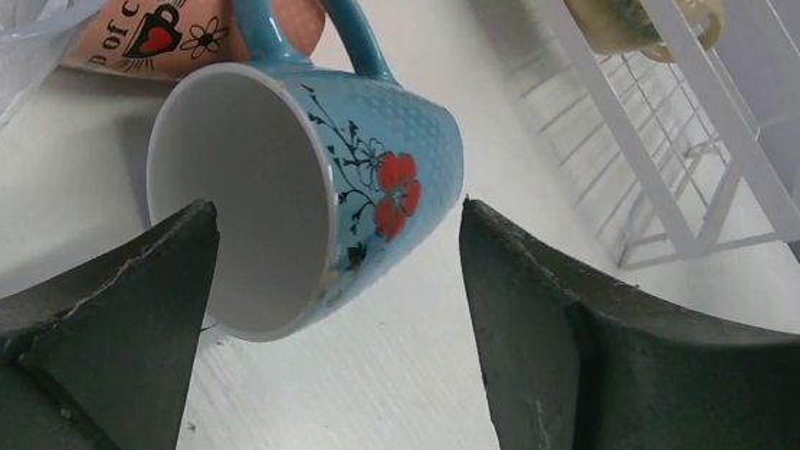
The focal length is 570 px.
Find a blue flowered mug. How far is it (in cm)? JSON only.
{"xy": [328, 170], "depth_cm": 13.9}
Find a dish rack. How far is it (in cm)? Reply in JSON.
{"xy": [676, 209], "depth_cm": 34.0}
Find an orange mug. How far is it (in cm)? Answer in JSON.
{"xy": [164, 26], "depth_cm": 16.5}
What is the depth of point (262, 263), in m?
0.159
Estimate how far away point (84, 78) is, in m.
0.198
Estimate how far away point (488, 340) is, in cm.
12.0
